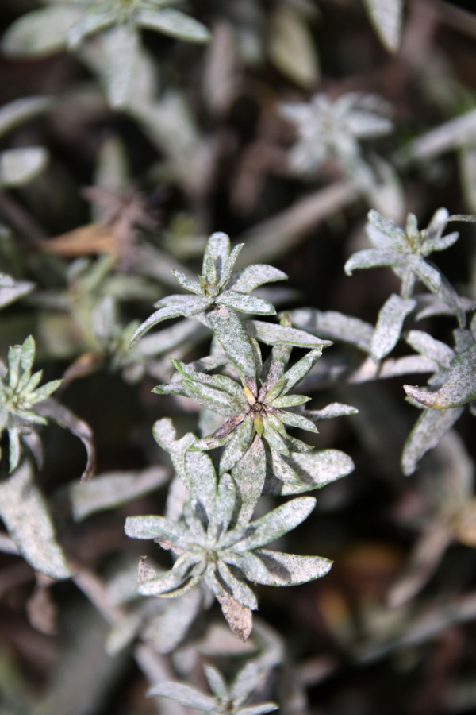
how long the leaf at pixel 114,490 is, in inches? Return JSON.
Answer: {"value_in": 0.8}
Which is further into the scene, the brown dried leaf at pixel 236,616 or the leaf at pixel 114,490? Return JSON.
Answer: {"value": "leaf"}
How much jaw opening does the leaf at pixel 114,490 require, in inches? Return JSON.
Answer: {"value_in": 0.3}
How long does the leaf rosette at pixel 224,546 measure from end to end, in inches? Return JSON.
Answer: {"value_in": 1.4}
